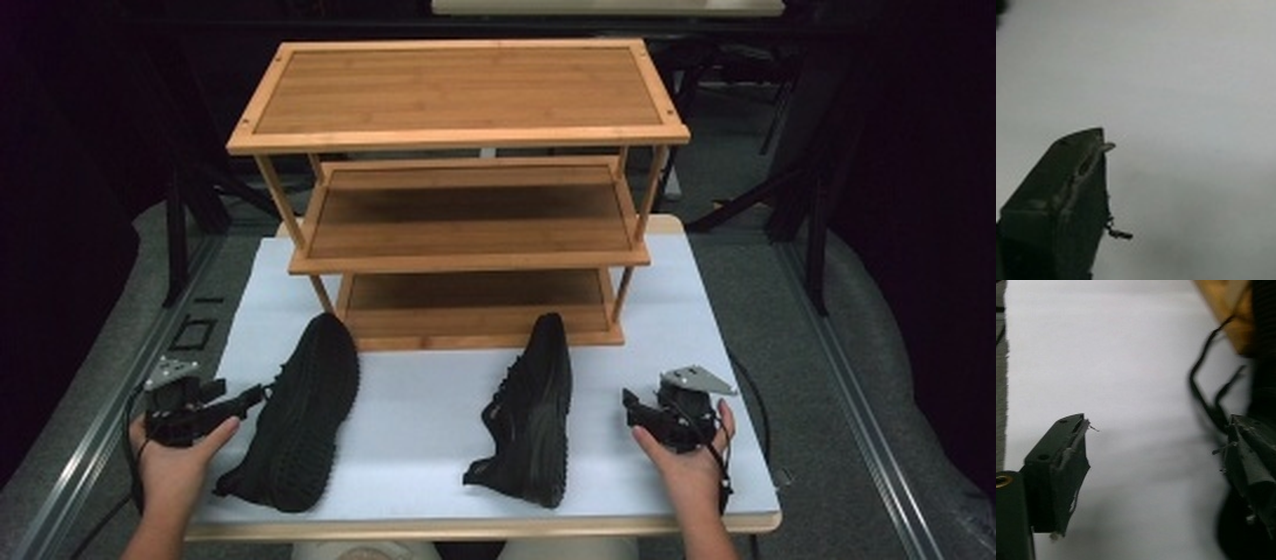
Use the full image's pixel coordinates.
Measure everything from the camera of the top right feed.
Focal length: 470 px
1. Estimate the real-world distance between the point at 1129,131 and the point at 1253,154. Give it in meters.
About 0.038 meters, straight-line.
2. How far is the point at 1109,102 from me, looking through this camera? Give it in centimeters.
The camera is 15.2 centimeters from the point at 1109,102.
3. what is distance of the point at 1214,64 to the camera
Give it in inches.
About 6.1 inches.
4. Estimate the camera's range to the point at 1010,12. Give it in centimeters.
Close to 18.2 centimeters.
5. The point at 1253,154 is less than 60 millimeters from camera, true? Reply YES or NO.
NO
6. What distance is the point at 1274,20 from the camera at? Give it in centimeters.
16.3 centimeters from the camera.
